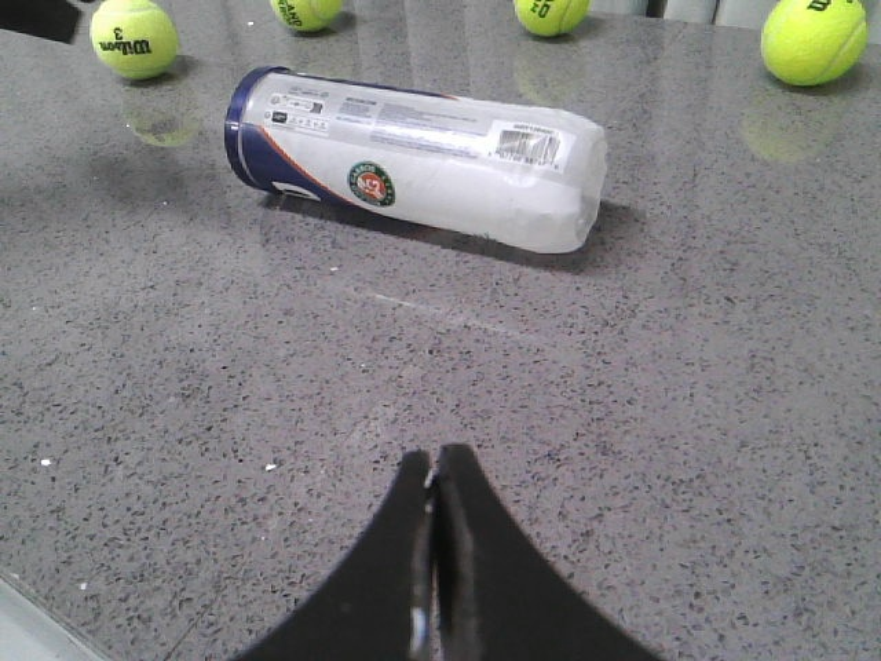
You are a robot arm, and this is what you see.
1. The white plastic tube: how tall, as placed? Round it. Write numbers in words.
seven centimetres
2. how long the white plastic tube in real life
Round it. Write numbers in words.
twenty-two centimetres
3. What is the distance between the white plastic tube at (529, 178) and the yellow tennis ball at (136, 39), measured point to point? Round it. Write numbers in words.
forty centimetres
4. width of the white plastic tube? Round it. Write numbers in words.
seven centimetres
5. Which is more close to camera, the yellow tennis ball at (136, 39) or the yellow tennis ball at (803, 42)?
the yellow tennis ball at (803, 42)
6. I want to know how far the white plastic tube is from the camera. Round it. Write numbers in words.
thirty-four centimetres
